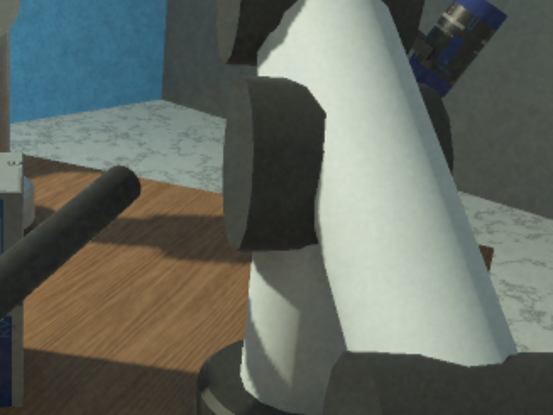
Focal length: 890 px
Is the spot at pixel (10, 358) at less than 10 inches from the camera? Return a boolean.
false
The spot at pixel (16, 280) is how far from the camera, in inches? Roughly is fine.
15 inches
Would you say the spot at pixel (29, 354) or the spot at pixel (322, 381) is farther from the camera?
the spot at pixel (29, 354)
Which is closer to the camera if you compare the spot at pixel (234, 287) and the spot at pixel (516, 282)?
the spot at pixel (234, 287)
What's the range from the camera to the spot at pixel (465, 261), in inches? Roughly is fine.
15 inches
